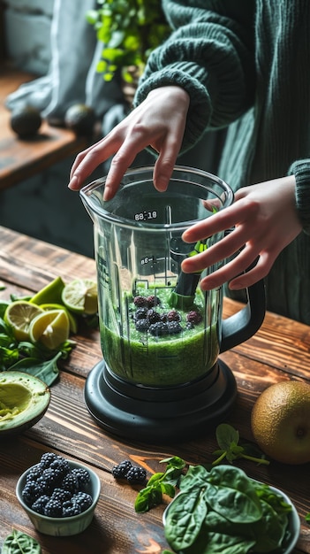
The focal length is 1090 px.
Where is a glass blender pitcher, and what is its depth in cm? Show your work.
Position in the image: (160, 310)
Edge pixels: (152, 169), (165, 437)
Size in pixels = sqrt((165 - 152)^2 + (437 - 169)^2) = 268 px
Physical size ≈ 27.1 cm
Distance from the camera = focal length * physical size / size in pixels = 1090 * 27.1 / 268 = 110.2 cm
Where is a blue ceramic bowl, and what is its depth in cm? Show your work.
Position in the image: (67, 521)
Edge pixels: (29, 518), (98, 497)
Size in pixels = sqrt((98 - 29)^2 + (518 - 497)^2) = 72 px
Physical size ≈ 6.5 cm
Distance from the camera = focal length * physical size / size in pixels = 1090 * 6.5 / 72 = 98.4 cm
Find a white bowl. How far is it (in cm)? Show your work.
Position in the image: (291, 520)
Edge pixels: (166, 508), (298, 526)
Size in pixels = sqrt((298 - 166)^2 + (526 - 508)^2) = 133 px
Physical size ≈ 11.8 cm
Distance from the camera = focal length * physical size / size in pixels = 1090 * 11.8 / 133 = 96.7 cm
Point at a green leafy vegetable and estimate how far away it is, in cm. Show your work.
Position in the image: (233, 447)
Edge pixels: (215, 434), (267, 465)
Size in pixels = sqrt((267 - 215)^2 + (465 - 434)^2) = 61 px
Physical size ≈ 6.0 cm
Distance from the camera = focal length * physical size / size in pixels = 1090 * 6.0 / 61 = 107.2 cm
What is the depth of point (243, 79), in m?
1.342
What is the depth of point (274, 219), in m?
1.038
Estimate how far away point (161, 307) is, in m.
1.085
